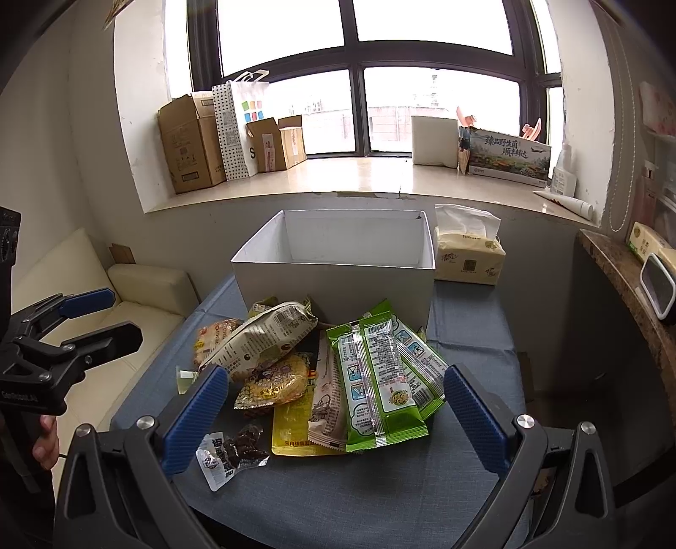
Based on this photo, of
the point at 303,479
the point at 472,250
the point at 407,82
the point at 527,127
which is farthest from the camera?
the point at 407,82

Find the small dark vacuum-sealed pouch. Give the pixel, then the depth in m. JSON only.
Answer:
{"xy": [232, 455], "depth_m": 0.237}

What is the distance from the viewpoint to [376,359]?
26.8 cm

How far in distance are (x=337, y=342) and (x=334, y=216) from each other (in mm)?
281

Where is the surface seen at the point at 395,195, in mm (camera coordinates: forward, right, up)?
(529, 135, 212)

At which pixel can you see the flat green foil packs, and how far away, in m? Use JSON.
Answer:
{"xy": [380, 381], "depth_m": 0.250}

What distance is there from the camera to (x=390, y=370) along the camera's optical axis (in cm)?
25.4

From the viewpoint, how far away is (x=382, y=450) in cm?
24.5

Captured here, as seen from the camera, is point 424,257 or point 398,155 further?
point 398,155

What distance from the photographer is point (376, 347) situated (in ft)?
0.906

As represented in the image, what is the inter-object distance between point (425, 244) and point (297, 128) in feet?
2.656

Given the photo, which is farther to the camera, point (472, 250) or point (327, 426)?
point (472, 250)

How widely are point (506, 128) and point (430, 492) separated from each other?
3.954 feet

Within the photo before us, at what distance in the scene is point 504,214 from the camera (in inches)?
18.42

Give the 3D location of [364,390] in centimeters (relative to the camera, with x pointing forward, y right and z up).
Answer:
(24.9, 3.2, -9.9)

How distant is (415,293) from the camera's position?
323mm

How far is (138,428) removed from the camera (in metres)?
0.058

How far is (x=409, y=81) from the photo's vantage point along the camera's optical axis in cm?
75.2

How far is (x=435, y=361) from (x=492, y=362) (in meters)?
0.127
